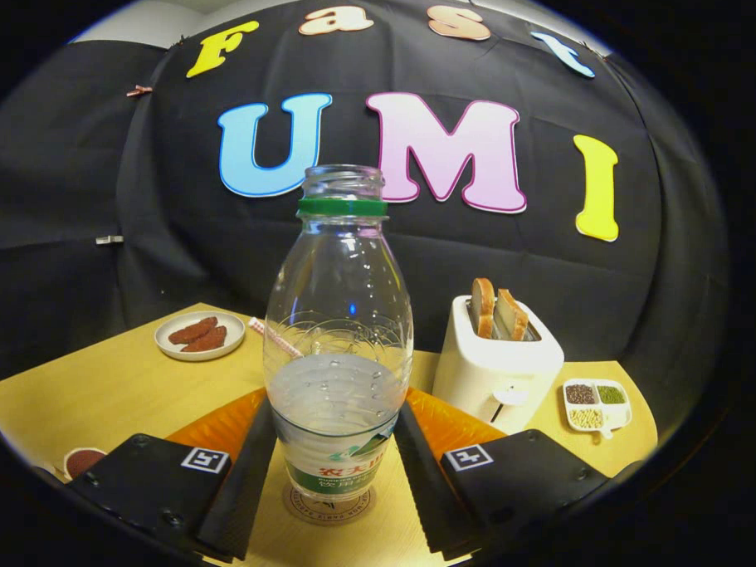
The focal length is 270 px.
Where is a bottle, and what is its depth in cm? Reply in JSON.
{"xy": [338, 327], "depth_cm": 9.0}
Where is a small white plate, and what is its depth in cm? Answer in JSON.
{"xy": [227, 320], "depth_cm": 58.9}
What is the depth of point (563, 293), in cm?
45.0
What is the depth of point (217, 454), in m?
0.065
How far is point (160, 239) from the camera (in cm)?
81.0
